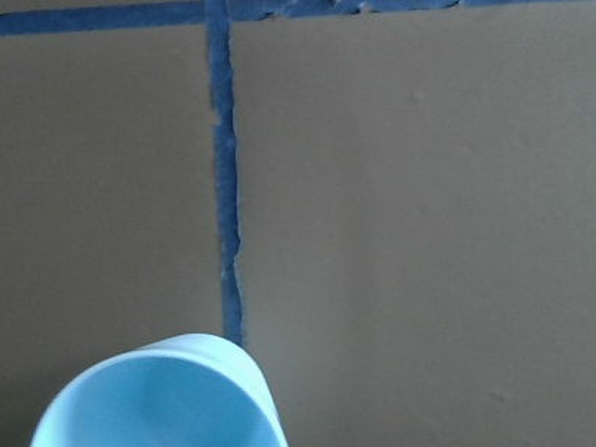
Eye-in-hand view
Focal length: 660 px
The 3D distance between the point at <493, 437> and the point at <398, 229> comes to 9.3 cm.
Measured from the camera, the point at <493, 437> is 27.6 cm away.
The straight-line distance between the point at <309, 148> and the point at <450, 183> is 5.9 cm.
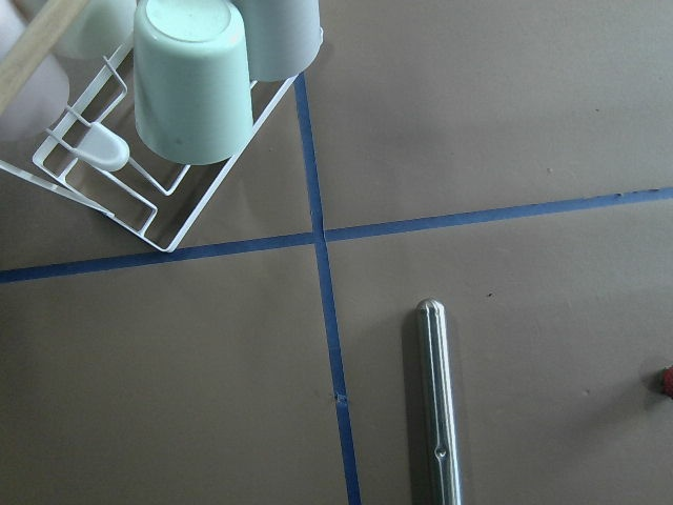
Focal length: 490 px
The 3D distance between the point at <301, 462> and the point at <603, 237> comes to 31.7 cm.
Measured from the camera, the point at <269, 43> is 29.9 cm away.
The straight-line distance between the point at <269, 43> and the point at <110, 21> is 10.8 cm.
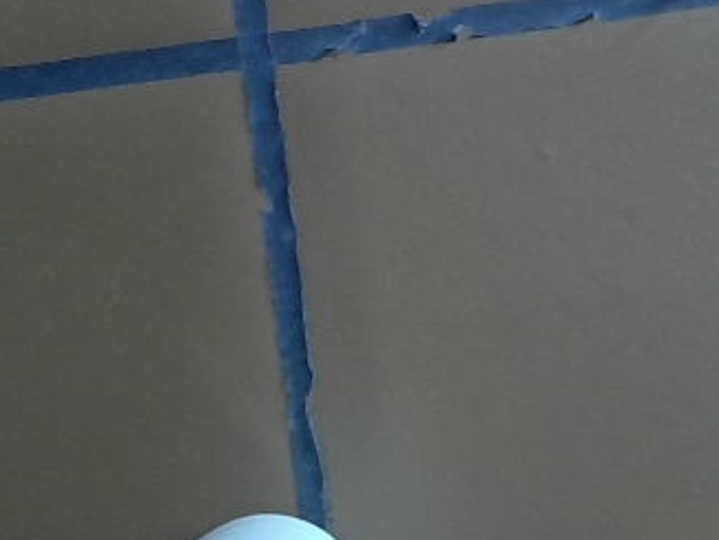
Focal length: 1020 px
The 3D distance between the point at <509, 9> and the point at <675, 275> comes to 9.1 cm.
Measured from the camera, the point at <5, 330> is 29.5 cm away.
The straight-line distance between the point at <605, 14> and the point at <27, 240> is 18.1 cm.
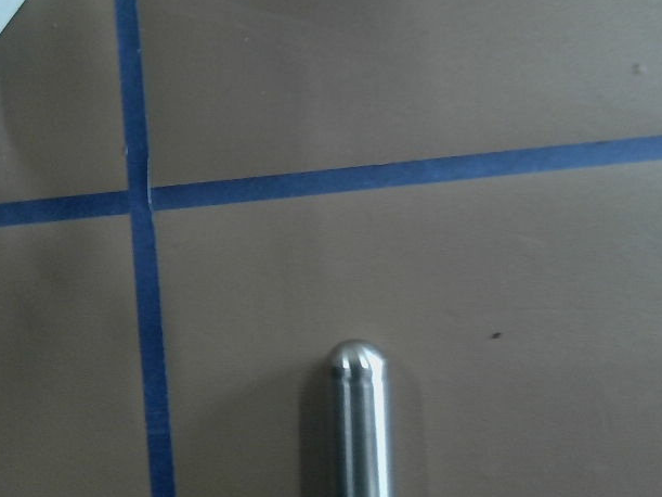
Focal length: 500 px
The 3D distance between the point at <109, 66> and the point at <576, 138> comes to 19.3 cm.
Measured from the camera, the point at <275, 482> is 19.5 cm away.
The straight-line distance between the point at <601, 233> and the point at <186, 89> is 17.6 cm.
